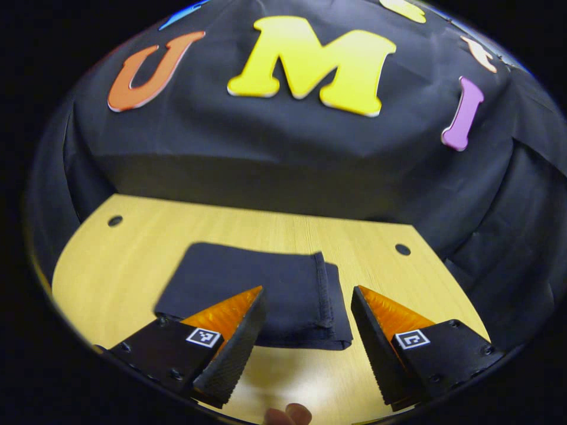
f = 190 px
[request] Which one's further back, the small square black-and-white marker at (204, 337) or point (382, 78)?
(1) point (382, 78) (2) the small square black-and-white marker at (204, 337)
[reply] (1) point (382, 78)
